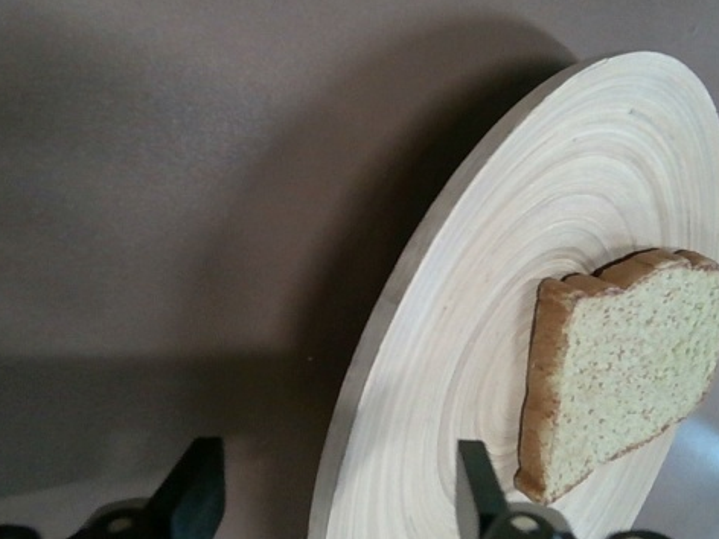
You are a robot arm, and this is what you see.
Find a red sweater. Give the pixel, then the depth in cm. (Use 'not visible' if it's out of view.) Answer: not visible
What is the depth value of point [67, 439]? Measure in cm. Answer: 15.4 cm
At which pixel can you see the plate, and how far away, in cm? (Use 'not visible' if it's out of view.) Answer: [553, 244], 26.4 cm
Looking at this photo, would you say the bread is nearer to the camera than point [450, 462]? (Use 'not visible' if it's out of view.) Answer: No
